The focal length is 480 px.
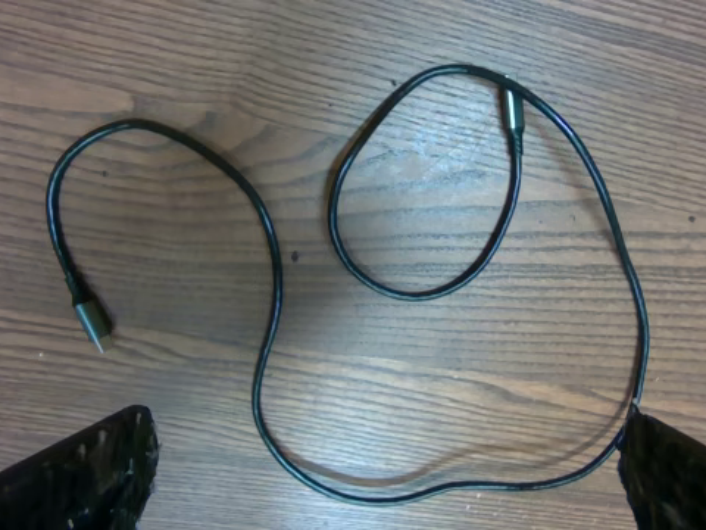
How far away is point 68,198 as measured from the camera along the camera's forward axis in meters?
0.26

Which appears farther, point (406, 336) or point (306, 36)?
point (406, 336)

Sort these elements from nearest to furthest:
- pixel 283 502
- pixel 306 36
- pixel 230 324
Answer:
pixel 306 36 → pixel 230 324 → pixel 283 502

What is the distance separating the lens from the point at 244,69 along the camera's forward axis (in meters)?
0.25

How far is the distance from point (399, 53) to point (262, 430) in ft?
0.74

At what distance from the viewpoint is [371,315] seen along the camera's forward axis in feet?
0.91

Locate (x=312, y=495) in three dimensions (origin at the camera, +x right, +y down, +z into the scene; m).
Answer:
(-0.025, 0.144, 0.302)

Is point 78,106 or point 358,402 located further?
point 358,402

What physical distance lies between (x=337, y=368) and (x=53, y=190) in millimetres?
175

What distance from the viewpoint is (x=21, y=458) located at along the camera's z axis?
289mm

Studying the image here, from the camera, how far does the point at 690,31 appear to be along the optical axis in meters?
0.25

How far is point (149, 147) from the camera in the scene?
25.4cm

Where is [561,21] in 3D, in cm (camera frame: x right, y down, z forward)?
(11.2, -13.1, 24.7)

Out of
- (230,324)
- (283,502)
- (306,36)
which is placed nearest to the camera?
(306,36)

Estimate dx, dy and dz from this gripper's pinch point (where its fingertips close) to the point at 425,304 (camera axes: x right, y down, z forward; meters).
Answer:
(0.035, -0.011, 0.183)

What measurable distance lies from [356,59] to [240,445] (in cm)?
22.9

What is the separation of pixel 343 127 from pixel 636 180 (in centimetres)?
17.3

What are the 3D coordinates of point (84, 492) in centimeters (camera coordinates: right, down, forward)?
(-4.1, 3.5, 7.7)

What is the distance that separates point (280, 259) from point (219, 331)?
55 millimetres

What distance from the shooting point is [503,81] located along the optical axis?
246 millimetres

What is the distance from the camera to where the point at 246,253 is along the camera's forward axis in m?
0.27

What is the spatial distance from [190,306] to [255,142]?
9.7 centimetres

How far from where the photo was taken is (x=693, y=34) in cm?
25.0

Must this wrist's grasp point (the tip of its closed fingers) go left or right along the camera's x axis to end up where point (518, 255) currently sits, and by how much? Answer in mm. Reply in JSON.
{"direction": "right", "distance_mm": 89}

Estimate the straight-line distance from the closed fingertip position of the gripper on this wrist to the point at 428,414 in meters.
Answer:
0.21

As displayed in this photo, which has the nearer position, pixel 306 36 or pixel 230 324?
pixel 306 36

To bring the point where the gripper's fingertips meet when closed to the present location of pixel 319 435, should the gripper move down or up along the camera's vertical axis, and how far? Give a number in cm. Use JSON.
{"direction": "down", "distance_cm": 6.9}
